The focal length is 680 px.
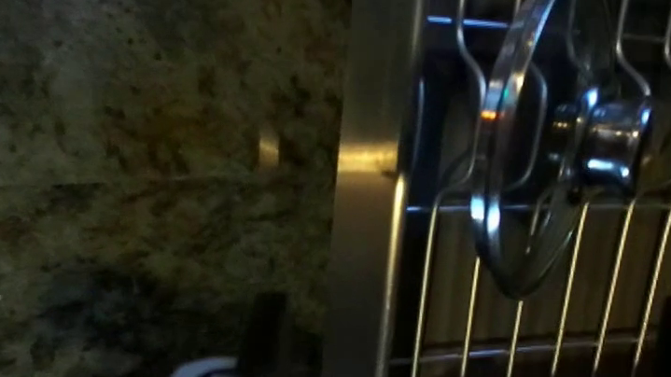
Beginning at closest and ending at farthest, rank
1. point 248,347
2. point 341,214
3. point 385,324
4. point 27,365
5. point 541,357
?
point 248,347 → point 385,324 → point 341,214 → point 27,365 → point 541,357

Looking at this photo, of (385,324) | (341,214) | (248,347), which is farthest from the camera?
(341,214)

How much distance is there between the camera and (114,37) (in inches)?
12.90

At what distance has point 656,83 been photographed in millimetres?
381

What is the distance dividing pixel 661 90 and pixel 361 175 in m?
0.200

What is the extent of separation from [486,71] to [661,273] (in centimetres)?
17.8

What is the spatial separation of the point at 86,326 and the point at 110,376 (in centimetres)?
3.3

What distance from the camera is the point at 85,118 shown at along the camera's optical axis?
1.089 feet

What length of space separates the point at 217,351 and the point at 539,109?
0.709ft

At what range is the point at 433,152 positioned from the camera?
355 millimetres

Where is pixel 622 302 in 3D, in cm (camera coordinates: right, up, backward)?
(17.5, -7.0, -41.0)

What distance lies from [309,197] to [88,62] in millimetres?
129

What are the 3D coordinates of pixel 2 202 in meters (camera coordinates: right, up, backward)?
(-0.159, -0.007, -0.330)

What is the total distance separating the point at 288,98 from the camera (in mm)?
360

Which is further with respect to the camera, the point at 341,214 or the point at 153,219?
the point at 153,219

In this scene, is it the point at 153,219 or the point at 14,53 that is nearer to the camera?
the point at 14,53

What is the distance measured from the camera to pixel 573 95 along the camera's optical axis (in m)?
0.306

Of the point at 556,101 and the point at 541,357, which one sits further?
the point at 541,357

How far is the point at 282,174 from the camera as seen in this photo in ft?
1.211

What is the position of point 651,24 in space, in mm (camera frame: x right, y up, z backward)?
(167, 86, -369)

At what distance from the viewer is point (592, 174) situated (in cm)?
29.2

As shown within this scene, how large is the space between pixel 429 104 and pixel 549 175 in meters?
0.072

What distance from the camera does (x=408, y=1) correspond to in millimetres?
248
